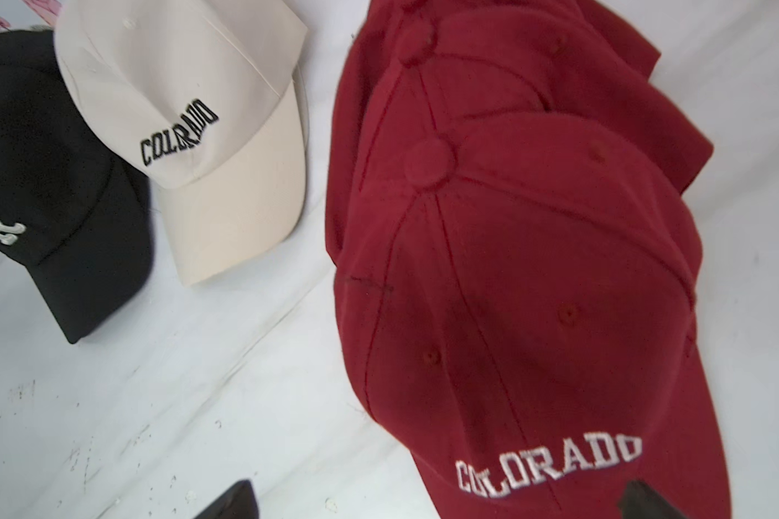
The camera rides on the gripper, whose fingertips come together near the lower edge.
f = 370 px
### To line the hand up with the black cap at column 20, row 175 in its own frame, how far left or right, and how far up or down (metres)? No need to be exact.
It's 0.36 metres left and 0.03 metres up in the gripper's frame.

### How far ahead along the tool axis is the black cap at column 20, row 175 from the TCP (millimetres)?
Around 256 millimetres forward.

